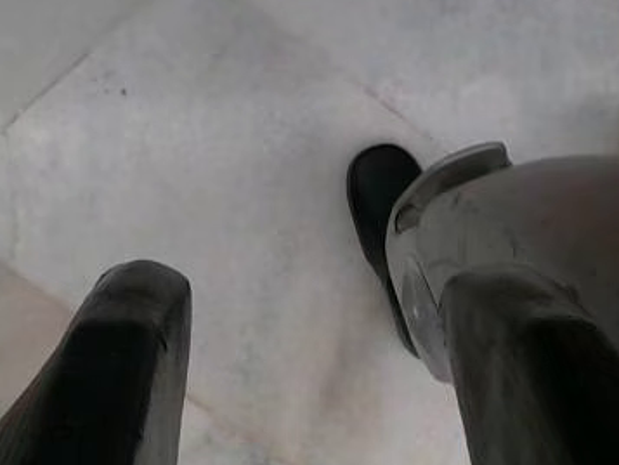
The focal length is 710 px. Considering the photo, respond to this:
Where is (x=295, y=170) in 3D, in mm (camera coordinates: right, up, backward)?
(-13, 54, -626)

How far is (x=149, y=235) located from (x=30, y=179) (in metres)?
0.120

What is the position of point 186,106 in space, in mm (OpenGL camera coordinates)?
(-109, 110, -619)

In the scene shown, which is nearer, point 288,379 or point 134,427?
point 134,427

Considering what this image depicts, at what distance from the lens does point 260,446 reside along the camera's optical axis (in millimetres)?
658

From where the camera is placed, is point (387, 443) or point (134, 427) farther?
point (387, 443)

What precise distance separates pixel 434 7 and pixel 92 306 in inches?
22.85

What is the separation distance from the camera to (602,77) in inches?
24.27

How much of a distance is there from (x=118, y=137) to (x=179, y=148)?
0.055 m

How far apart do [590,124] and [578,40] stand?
0.233 feet

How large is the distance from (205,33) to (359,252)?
0.234 m

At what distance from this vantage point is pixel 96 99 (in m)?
0.618

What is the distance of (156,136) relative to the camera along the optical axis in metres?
0.622

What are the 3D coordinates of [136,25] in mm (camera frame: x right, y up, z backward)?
(-151, 180, -609)

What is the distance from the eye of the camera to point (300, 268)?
637mm

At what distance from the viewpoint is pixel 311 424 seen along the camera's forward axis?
2.146 feet

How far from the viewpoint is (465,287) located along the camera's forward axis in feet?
0.302

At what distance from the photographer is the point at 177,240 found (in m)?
0.635

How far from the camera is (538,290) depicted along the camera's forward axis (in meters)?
0.085

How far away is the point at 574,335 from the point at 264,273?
1.865ft
